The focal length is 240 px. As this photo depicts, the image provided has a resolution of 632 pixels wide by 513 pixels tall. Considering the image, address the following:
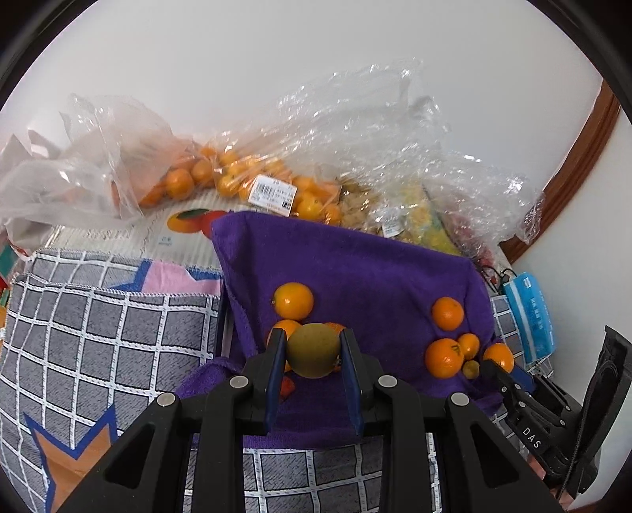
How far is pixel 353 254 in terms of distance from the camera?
275mm

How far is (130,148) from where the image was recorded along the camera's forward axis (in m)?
0.14

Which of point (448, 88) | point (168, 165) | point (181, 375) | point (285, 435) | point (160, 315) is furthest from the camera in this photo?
point (448, 88)

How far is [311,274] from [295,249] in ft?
0.10

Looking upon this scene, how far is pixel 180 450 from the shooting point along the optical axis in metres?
0.05

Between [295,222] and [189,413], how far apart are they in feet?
0.69

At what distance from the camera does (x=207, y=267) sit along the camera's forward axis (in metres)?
0.23

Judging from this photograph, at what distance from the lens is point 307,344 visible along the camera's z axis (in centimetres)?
10.8

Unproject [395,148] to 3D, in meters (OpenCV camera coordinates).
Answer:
(0.112, -0.169, 0.280)

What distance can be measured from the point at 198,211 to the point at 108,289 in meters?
0.14

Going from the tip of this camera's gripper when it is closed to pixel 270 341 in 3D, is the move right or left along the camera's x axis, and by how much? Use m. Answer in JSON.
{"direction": "left", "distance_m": 0.018}

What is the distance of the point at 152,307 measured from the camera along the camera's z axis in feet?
0.61

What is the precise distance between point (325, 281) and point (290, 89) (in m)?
0.26

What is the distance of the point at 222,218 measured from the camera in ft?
0.73

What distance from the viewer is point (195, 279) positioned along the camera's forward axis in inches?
8.42

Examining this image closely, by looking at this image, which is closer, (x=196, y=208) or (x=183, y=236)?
(x=183, y=236)

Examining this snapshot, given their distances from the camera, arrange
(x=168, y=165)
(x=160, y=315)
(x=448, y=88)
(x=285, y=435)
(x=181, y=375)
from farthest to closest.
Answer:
(x=448, y=88) → (x=168, y=165) → (x=160, y=315) → (x=181, y=375) → (x=285, y=435)

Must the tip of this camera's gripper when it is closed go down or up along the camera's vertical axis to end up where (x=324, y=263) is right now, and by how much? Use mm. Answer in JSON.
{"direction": "up", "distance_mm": 47}

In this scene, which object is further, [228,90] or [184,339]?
[228,90]

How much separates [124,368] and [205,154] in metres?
0.28

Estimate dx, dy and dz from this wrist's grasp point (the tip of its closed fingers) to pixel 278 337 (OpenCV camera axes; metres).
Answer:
(-0.015, -0.006, -0.022)

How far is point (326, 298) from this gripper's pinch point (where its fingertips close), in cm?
11.4

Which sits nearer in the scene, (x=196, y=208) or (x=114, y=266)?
(x=114, y=266)

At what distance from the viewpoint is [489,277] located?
1.139ft

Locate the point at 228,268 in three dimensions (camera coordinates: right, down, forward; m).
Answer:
(-0.066, -0.004, 0.187)

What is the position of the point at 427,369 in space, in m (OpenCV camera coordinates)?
(0.122, 0.101, 0.222)
